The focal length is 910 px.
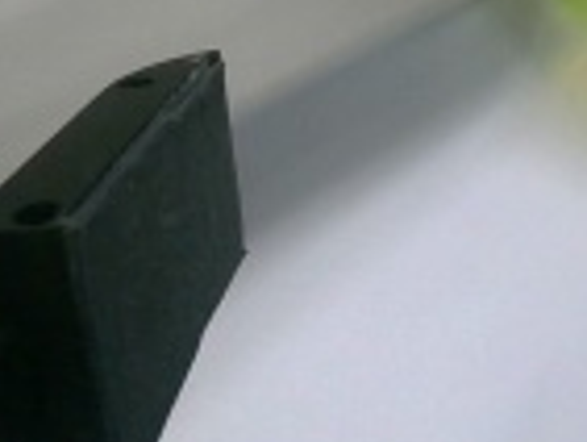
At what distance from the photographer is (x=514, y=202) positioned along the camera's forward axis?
1.087 feet

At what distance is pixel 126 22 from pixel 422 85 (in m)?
0.112

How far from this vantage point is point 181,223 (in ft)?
0.310

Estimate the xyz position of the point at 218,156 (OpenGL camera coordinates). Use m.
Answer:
(-0.008, 0.007, -0.104)

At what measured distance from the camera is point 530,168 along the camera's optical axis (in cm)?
34.2

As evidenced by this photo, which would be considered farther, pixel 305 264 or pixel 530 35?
pixel 530 35

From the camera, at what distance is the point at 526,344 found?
0.992 ft

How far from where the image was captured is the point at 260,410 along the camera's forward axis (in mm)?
278

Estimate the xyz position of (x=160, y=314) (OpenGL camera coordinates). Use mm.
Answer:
(-12, -9, -91)

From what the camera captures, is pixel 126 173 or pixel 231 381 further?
pixel 231 381

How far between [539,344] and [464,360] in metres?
0.029

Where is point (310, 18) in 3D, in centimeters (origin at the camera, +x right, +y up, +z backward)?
(0.7, 7.6, -34.1)

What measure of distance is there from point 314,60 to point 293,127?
0.084 feet

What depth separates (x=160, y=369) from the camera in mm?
92

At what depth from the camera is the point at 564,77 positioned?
0.370 metres

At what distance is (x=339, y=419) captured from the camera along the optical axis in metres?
0.280

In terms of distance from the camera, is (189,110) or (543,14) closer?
(189,110)

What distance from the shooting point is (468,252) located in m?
0.318

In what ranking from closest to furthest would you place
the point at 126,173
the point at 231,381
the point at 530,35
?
the point at 126,173 < the point at 231,381 < the point at 530,35

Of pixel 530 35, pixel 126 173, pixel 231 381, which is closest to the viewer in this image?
pixel 126 173

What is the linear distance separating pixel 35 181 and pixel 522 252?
0.261m

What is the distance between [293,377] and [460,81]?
14.2cm
